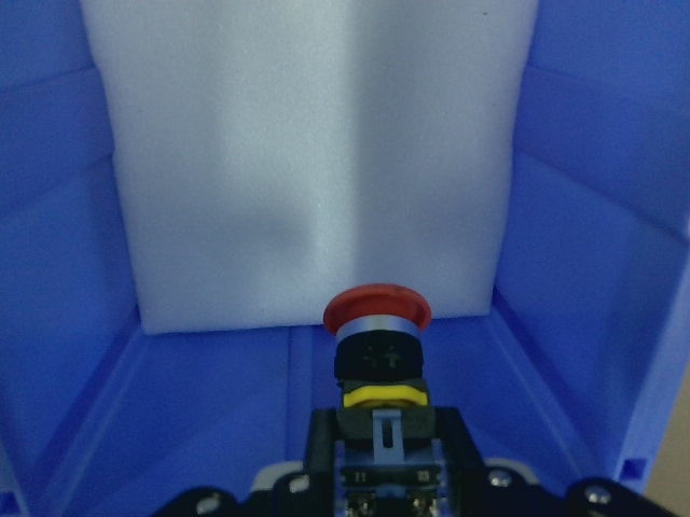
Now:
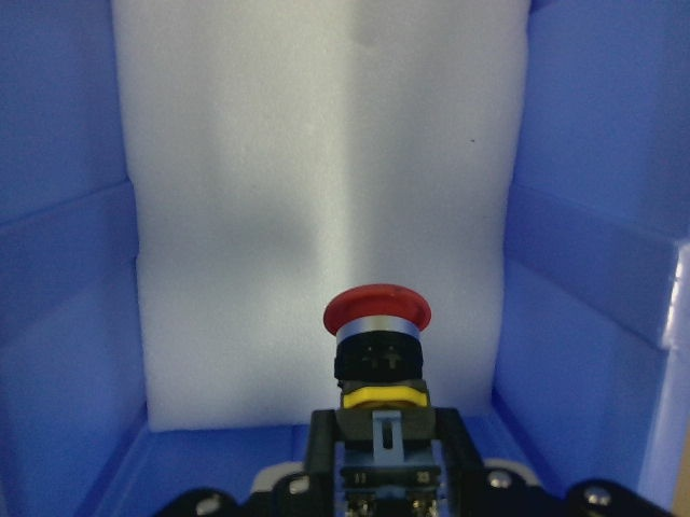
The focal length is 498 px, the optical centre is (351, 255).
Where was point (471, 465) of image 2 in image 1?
on the gripper
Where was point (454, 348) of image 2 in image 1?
[456, 253]
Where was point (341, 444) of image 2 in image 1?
on the gripper
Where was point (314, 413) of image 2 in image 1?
on the gripper
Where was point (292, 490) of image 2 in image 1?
on the gripper
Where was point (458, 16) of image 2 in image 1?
out of view
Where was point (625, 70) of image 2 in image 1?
out of view
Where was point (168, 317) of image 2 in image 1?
[159, 216]
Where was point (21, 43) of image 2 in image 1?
out of view
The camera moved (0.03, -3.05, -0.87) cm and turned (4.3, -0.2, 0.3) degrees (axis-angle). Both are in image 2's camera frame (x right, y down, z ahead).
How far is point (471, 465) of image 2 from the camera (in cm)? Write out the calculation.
In image 1: it moves with the camera, so can't triangulate
Depth ≈ 12.1 cm
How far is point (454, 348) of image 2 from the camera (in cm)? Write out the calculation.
In image 1: (456, 253)
Lens distortion: small
Without the rotation = (456, 253) rotated by (-4.3, 0.2, -0.3) degrees = (458, 290)
Shift in y = 290 − 348 = -58 px
Pixels from centre = 290 − 255 = 35 px
Depth = (focal length × move down − pixels from centre × move ahead) ÷ shift = (498 × (-3.05) − 35 × (-0.87)) ÷ (-58) = (-1518.9 − (-30.45)) ÷ (-58) = -1488.45 ÷ (-58) = 25.7 cm
